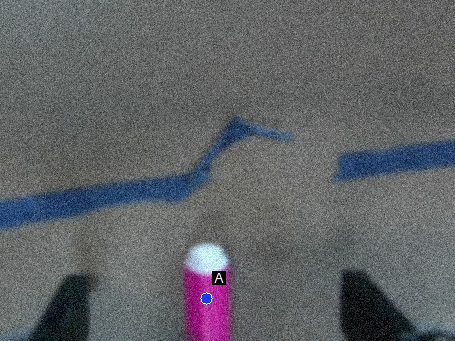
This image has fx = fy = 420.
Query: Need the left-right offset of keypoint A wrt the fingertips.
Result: Left 0.003 m.
